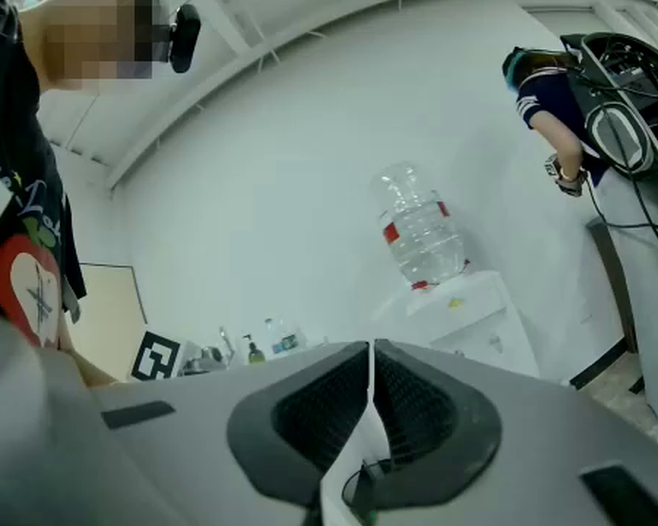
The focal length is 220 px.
[request] For this image, is the camera closer to pixel (385, 57) or not, when compared with the dispenser at (471, 311)? Answer in JSON.
[reply] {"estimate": false}
[request] How far is pixel (509, 241) from the dispenser at (471, 311)? Give it in inches. Answer in JSON.
[reply] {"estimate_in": 19.3}
[request] How far away from the viewer does pixel (505, 304) sit? Give it in inches. Answer in JSON.
[reply] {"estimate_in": 20.1}
